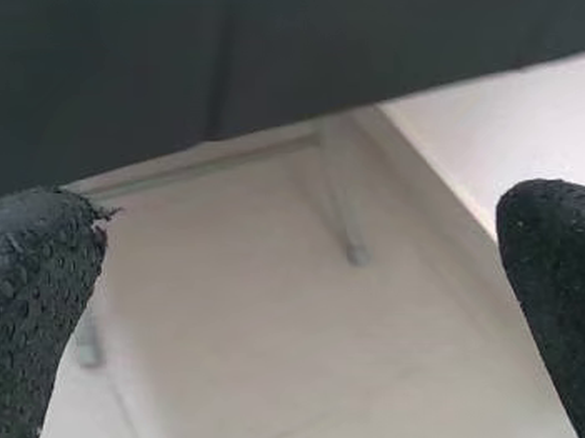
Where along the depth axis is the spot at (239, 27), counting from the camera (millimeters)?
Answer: 310 millimeters or so.
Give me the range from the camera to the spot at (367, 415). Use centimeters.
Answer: Roughly 94.3 centimeters.
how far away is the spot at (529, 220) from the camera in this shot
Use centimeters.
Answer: Its depth is about 9.7 centimeters.
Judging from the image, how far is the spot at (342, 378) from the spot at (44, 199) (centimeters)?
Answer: About 90.8 centimeters, straight-line.
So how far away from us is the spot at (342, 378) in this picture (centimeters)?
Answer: It's about 96.2 centimeters away.
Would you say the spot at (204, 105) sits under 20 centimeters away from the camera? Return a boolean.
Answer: false
